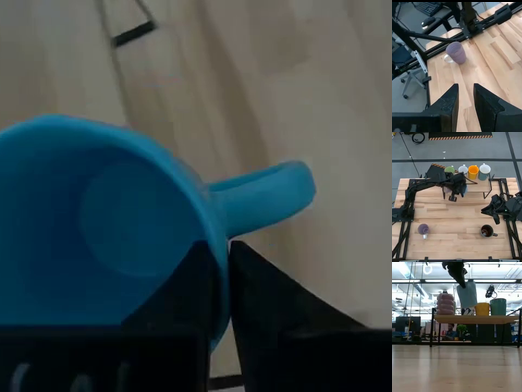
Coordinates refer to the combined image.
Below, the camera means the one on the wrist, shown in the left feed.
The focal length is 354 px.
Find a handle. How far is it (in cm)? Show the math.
Location: (270, 191)
Edge pixels: (257, 170), (272, 224)
Size in the image = sqrt((272 - 257)**2 + (224 - 170)**2) = 56 px
Actual size ~ 1.9 cm
Distance = focal length * actual size / size in the image = 354 * 1.9 / 56 = 12.0 cm
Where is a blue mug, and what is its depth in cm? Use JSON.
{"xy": [70, 235], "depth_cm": 15.5}
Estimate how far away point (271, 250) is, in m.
0.35
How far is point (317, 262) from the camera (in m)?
0.34
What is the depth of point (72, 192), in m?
0.15
